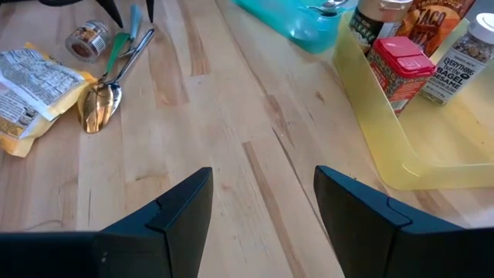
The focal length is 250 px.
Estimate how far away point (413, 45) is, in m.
0.29
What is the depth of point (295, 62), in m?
0.39
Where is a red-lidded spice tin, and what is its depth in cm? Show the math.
Location: (404, 69)
Edges: (372, 48), (418, 91)
Size in pixels = sqrt((418 - 372)**2 + (91 - 48)**2) = 63 px
Actual size ~ 7.2 cm
Distance = focal length * actual size / size in pixels = 250 * 7.2 / 63 = 28.6 cm
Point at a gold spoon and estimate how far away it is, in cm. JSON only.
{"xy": [98, 101], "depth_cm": 30.7}
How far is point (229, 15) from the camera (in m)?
0.46
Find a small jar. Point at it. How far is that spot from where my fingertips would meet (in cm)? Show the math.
Where the fingertips would meet: at (271, 180), depth ~ 10.9 cm
Small jar: at (88, 42), depth ~ 34.4 cm
Forward = object depth - fingertip depth = 34.4 - 10.9 = 23.5 cm
Right of the fingertips ~ -22.9 cm
Down from the fingertips ~ -15.0 cm
Total distance = sqrt(forward**2 + right**2 + down**2) = sqrt(23.5**2 + (-22.9)**2 + (-15.0)**2) = 36.1 cm
